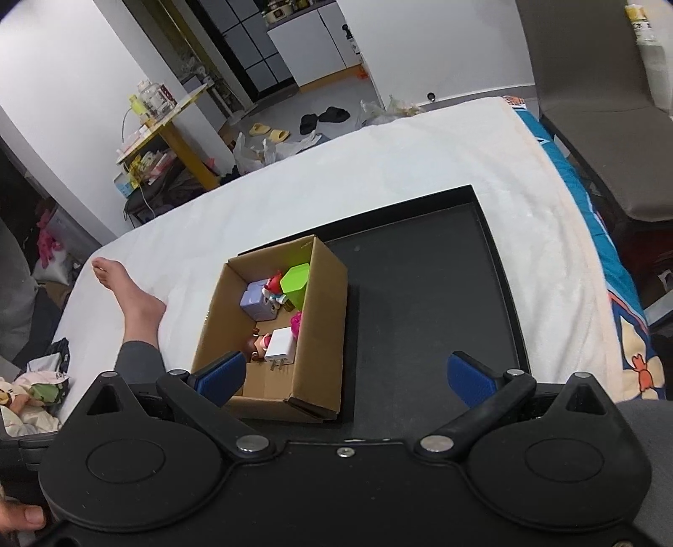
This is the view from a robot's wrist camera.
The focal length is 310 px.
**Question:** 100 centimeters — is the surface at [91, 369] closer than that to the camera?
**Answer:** yes

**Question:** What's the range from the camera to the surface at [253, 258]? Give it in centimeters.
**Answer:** 40.7

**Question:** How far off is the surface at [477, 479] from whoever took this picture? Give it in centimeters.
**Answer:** 4.4

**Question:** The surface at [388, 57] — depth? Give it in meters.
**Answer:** 1.213

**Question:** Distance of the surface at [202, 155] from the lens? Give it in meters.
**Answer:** 1.661

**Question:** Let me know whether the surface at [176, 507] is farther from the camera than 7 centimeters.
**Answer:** no

